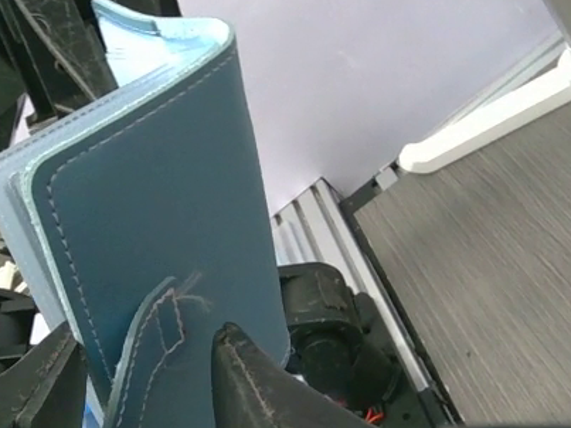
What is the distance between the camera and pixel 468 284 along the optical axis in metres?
0.576

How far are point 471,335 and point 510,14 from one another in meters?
0.382

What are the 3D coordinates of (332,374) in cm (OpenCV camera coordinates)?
(3.5, 12.6, 48.7)

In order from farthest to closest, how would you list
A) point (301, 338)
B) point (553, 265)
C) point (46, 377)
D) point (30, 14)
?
point (553, 265) → point (301, 338) → point (30, 14) → point (46, 377)

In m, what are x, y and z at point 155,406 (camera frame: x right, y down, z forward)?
(-0.030, 0.045, 0.139)

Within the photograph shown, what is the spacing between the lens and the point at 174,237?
0.136 metres

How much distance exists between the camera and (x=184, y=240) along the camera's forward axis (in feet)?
0.454

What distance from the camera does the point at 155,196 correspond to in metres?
0.130

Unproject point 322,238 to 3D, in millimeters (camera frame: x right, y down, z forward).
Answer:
(40, 30, 742)

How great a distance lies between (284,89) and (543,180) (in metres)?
0.288

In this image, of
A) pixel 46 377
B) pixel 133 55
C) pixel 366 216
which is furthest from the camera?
pixel 366 216

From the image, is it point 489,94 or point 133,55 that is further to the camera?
point 489,94

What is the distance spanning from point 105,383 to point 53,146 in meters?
0.054

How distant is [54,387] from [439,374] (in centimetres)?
48.4

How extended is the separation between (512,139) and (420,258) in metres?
0.142

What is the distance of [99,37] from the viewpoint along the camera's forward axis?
0.207 meters

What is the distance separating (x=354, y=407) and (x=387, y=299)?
132mm

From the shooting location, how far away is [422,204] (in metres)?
0.670

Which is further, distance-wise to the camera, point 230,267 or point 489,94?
point 489,94

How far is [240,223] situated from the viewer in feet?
0.497

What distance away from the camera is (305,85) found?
0.737m

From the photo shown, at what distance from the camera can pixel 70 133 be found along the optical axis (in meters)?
0.118

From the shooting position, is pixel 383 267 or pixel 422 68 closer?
pixel 383 267
